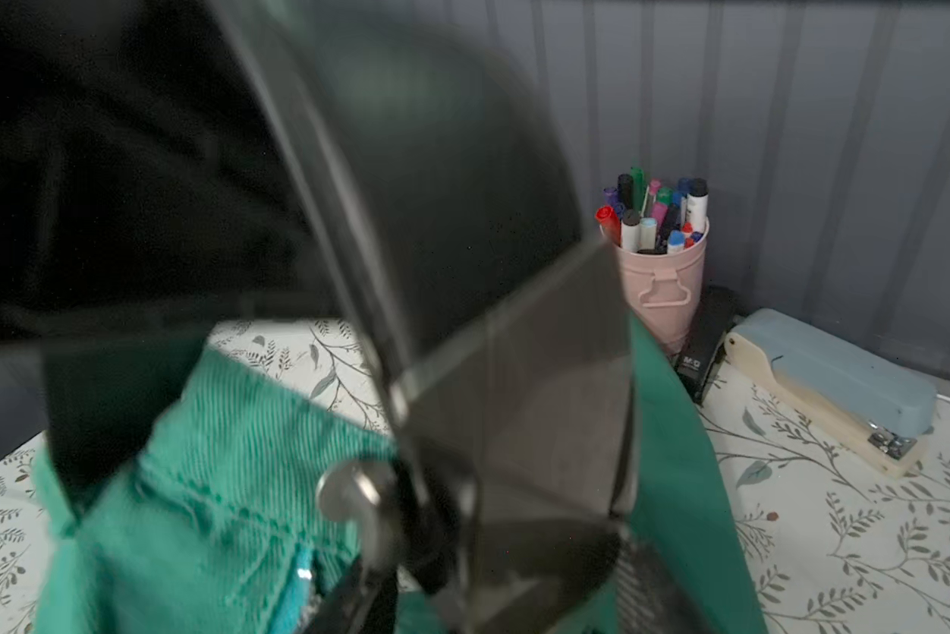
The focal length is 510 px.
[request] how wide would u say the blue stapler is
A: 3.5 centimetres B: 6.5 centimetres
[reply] B
